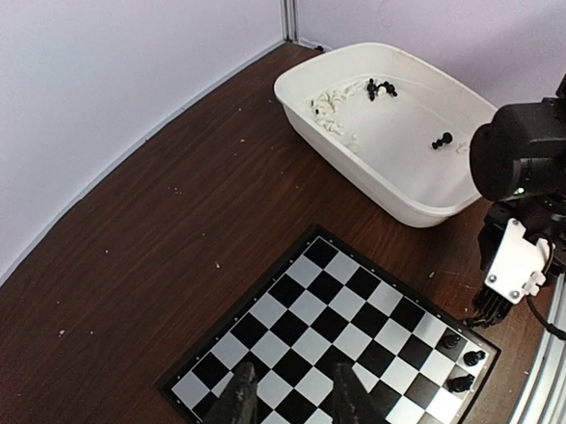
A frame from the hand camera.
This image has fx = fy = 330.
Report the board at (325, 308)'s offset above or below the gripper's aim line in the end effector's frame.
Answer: 6.2 inches down
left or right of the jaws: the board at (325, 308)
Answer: right
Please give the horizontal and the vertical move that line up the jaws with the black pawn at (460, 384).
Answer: 7.0 inches to the right, then 7.8 inches down
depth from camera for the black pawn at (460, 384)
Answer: 11.1 inches
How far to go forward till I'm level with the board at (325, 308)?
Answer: 8.3 inches
